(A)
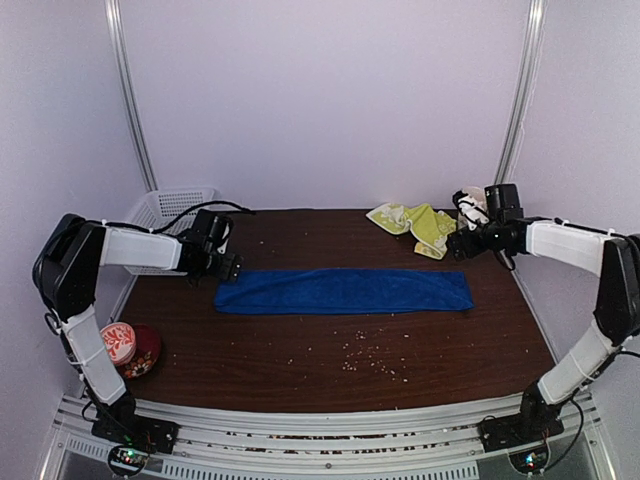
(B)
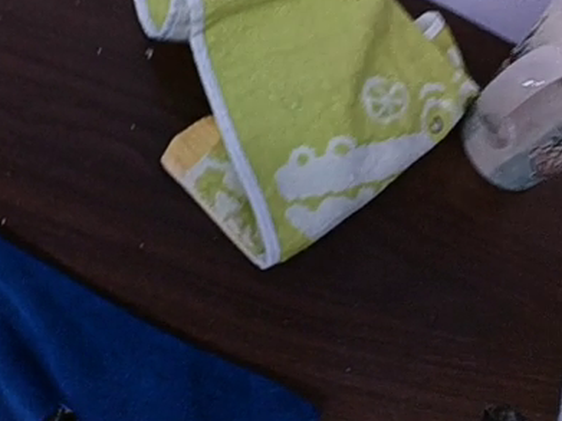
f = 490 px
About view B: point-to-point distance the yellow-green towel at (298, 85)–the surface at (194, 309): 5.1 inches.
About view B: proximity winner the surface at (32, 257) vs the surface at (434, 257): The surface at (32, 257).
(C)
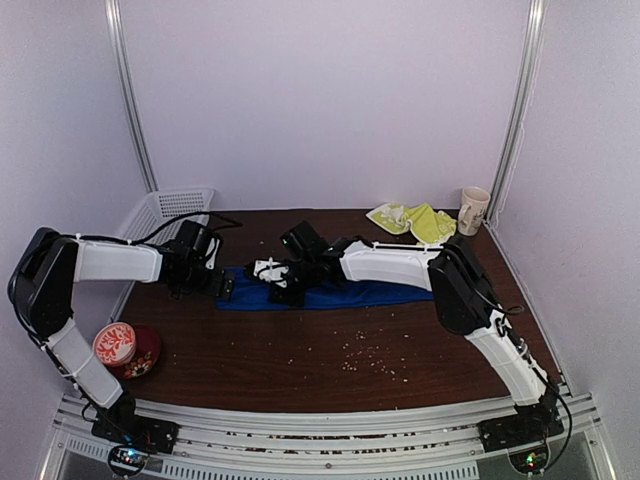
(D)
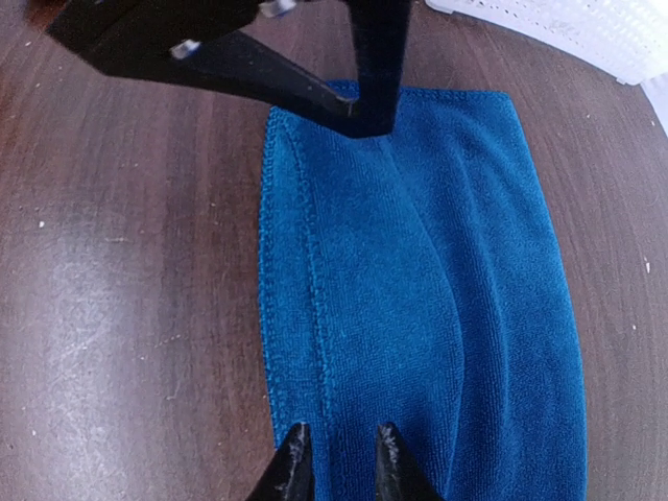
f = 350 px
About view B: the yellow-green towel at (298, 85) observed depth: 10.2 inches.
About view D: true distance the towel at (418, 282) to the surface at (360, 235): 1.2 inches.
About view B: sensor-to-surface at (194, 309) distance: 9.5 inches.
